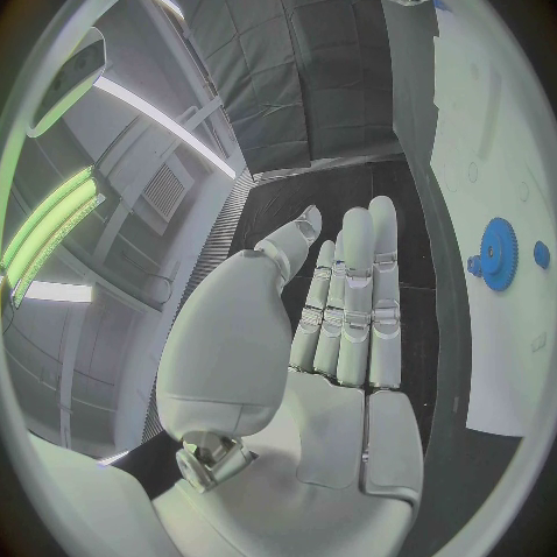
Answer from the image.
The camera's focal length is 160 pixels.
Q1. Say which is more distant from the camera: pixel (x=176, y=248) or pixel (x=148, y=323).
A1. Looking at pixel (x=176, y=248) and pixel (x=148, y=323), the one further back is pixel (x=176, y=248).

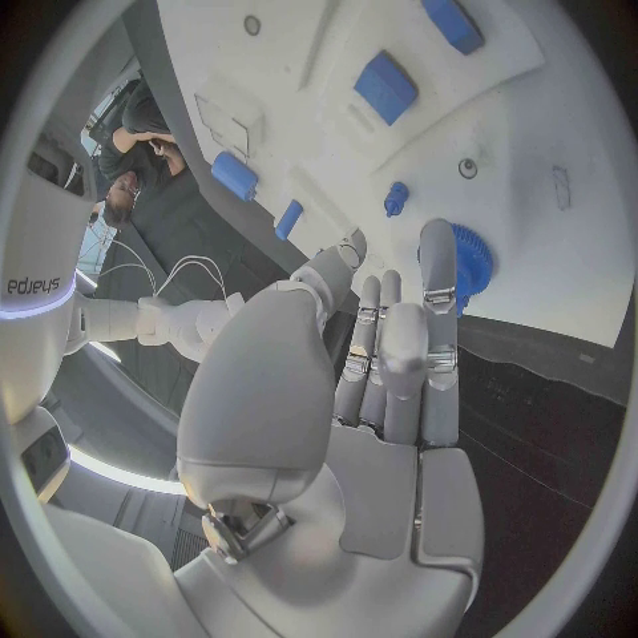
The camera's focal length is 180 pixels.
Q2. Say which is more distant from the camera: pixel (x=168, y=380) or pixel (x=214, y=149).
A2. Looking at pixel (x=168, y=380) and pixel (x=214, y=149), the one further back is pixel (x=168, y=380).

